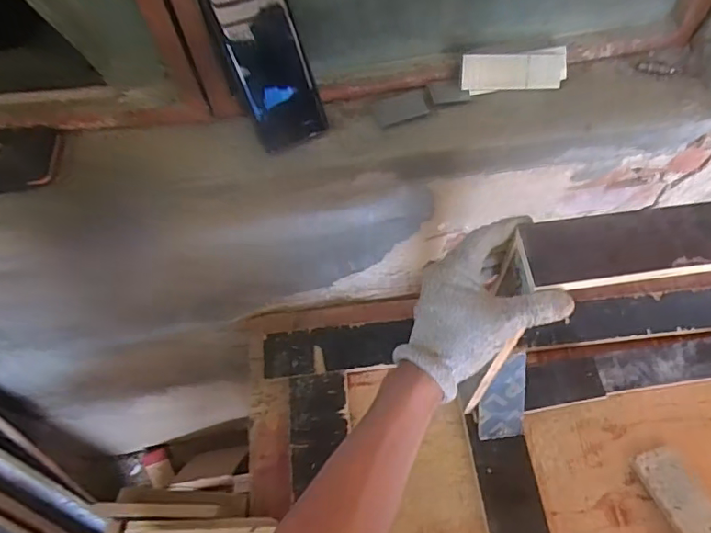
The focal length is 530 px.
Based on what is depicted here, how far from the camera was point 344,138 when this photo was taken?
58.3 centimetres

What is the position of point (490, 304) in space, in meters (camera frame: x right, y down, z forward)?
(0.108, 0.030, 0.416)

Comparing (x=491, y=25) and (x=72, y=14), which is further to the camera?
(x=491, y=25)

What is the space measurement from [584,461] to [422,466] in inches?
9.10

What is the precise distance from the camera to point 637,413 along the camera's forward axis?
0.752 meters

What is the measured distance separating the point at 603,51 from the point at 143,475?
51.73 inches

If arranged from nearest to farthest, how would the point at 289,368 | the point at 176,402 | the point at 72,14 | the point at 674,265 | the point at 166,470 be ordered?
the point at 674,265, the point at 72,14, the point at 289,368, the point at 176,402, the point at 166,470

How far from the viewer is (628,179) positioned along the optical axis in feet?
2.359

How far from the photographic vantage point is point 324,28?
1.836ft

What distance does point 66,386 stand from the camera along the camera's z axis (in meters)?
0.949

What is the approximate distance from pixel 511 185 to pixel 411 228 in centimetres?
13.6

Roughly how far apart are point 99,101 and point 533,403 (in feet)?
2.143

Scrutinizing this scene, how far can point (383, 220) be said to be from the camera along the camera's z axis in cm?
67.1

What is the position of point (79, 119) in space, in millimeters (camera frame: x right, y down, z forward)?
(-298, -160, 610)

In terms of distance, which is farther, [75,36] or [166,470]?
[166,470]

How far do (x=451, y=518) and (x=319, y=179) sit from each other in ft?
1.561

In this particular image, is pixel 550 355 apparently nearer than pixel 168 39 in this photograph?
No

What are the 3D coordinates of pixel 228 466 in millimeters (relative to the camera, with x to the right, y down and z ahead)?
(-302, 481, 1299)

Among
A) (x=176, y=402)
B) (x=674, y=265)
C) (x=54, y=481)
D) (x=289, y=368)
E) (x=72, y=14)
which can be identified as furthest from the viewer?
(x=176, y=402)

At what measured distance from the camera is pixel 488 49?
0.607m

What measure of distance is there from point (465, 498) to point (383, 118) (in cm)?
50.5

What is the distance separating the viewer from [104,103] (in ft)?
1.969

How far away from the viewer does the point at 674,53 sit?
0.641 metres
